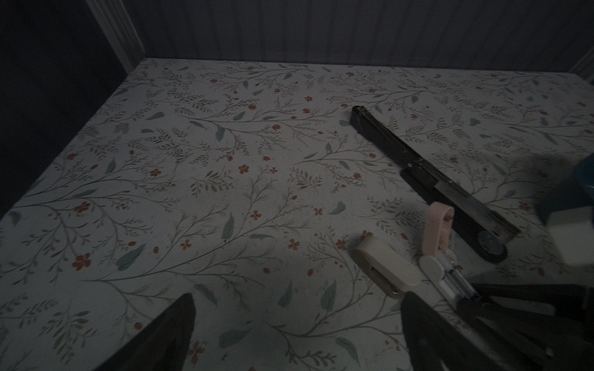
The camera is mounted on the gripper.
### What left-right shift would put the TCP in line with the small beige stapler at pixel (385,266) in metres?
0.09 meters right.

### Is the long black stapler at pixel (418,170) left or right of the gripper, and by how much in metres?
0.18 meters right.

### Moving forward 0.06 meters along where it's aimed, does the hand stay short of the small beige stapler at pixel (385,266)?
Yes.

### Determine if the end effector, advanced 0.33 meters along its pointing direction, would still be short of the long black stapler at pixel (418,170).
No.

